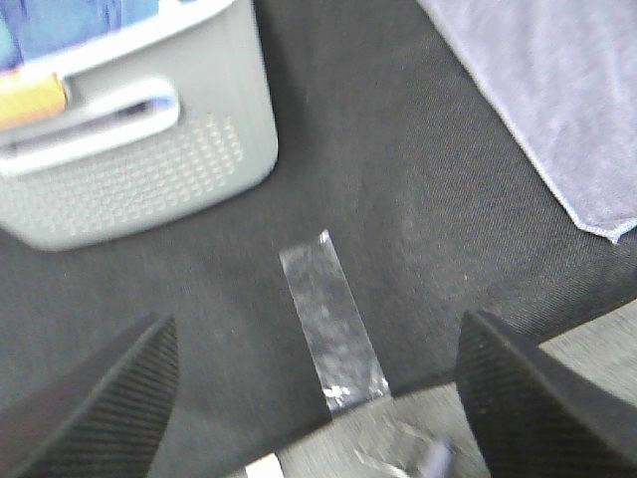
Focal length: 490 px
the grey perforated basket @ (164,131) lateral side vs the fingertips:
left
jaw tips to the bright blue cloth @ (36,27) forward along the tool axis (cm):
34.3
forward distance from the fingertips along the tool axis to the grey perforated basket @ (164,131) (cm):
22.0
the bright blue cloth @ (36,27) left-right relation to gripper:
left
